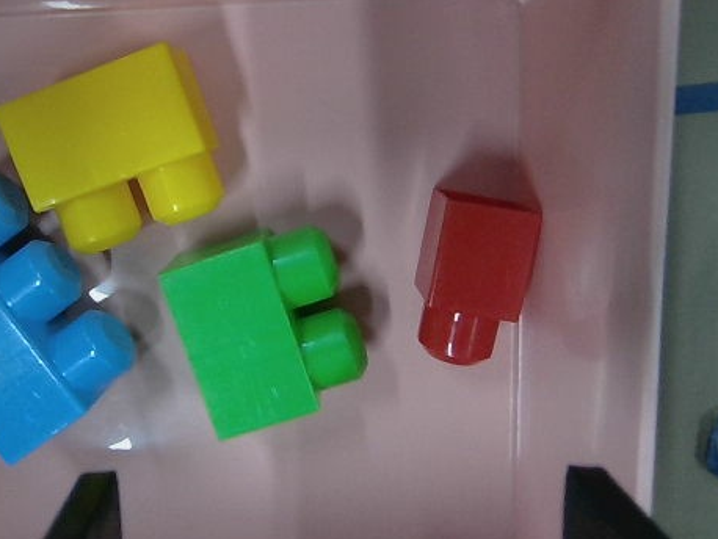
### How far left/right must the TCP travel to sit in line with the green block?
1.8 cm left

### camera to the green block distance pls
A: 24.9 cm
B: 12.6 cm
A

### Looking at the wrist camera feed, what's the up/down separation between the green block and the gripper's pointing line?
0.2 cm up

